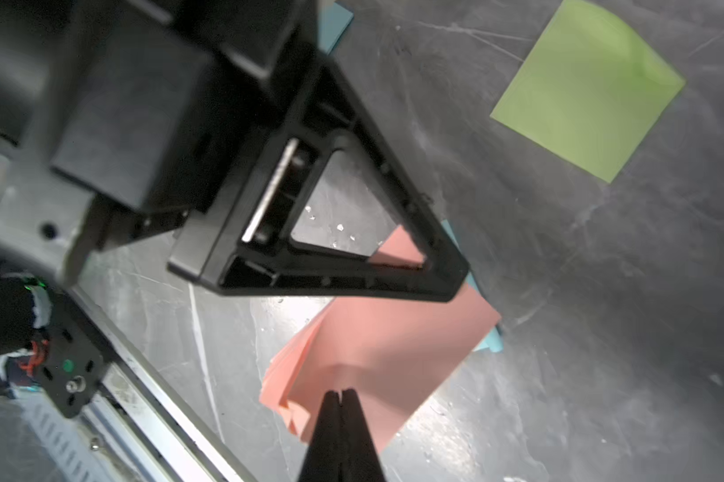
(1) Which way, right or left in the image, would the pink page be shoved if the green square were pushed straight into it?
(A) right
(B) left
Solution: (B) left
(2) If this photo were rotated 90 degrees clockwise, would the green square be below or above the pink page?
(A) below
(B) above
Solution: (A) below
